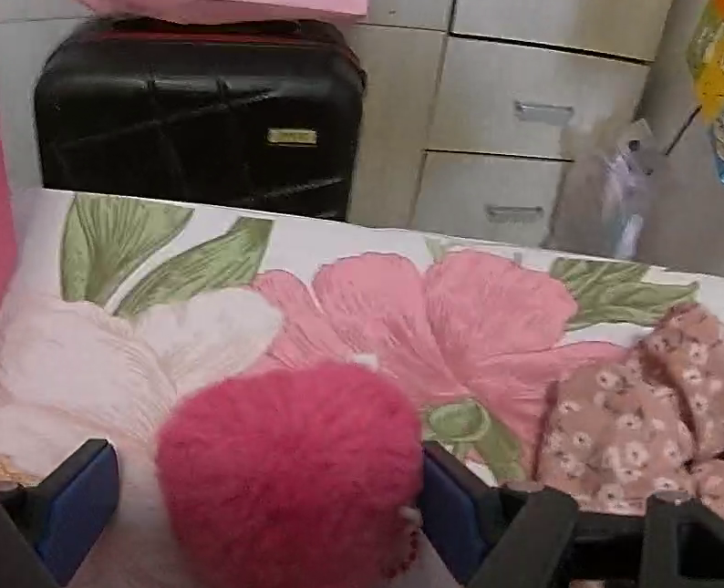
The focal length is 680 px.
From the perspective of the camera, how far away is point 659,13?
895 mm

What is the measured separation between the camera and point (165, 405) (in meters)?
0.18

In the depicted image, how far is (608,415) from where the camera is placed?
0.575 ft

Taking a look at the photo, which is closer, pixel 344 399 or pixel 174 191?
pixel 344 399

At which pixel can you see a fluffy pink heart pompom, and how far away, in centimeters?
[286,489], 12.7 centimeters

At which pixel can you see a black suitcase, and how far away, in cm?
(200, 115), 65.0 cm

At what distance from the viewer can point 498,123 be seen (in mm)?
996

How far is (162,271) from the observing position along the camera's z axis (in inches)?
8.37

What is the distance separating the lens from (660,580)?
7.2cm

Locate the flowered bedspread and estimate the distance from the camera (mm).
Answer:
(159, 297), 204 mm

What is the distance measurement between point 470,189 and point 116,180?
58.6 centimetres

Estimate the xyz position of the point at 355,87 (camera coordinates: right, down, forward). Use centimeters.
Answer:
(-0.3, -21.8, 69.6)

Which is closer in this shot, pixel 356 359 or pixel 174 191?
pixel 356 359

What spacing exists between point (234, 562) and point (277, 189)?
0.62m

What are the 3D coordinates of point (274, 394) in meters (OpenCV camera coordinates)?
(-0.018, 0.021, 0.141)

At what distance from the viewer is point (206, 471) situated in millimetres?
130

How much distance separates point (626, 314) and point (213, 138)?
1.711 feet

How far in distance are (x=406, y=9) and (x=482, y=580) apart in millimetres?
872

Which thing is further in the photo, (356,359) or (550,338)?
(550,338)

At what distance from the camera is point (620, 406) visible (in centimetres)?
17.5
